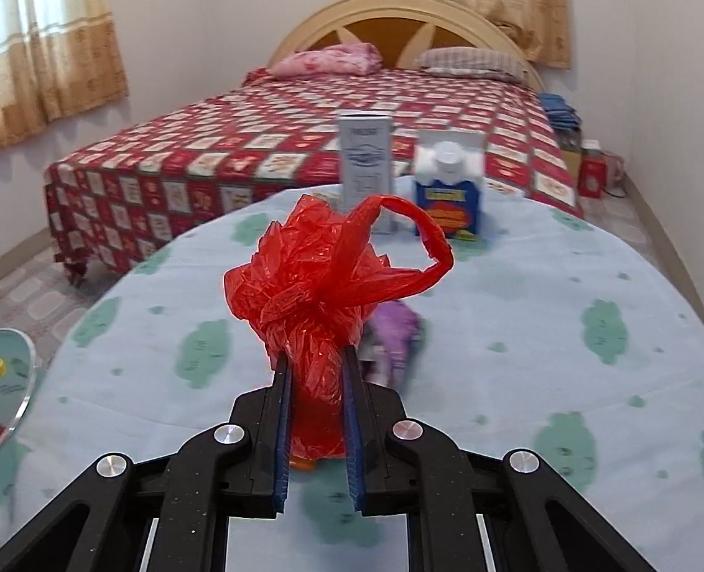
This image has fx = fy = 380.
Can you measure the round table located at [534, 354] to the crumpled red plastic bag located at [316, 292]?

0.21 metres

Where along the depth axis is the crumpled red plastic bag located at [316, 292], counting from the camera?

0.12 metres

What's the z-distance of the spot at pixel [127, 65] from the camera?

1.93 metres

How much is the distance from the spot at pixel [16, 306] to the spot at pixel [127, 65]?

1.72 metres

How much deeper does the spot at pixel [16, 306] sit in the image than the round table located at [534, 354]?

1.04 metres

